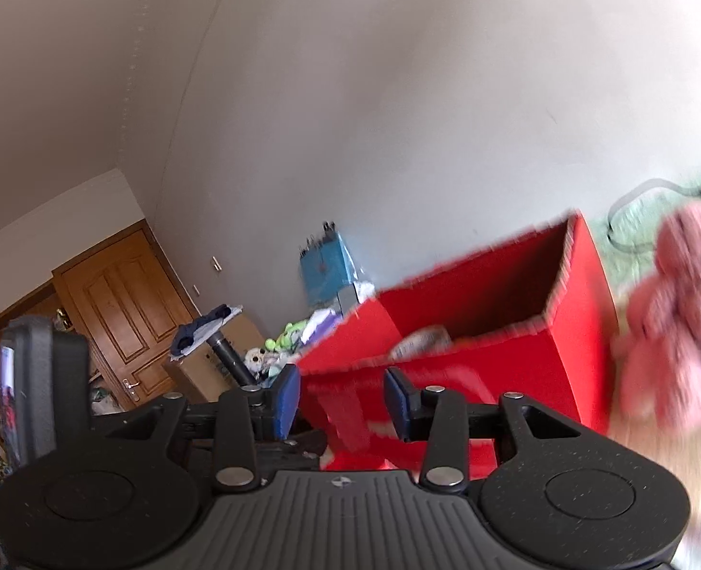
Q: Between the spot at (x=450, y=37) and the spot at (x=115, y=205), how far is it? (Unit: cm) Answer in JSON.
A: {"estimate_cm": 256.6}
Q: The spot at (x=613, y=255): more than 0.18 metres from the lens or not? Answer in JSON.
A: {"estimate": true}
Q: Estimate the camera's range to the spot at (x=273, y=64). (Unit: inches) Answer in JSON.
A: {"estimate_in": 34.8}
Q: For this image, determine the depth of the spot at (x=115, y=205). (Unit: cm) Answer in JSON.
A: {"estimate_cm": 221.4}
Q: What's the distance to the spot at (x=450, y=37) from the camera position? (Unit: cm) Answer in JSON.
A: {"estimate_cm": 56.3}
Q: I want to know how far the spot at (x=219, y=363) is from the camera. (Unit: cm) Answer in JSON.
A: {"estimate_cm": 123.3}
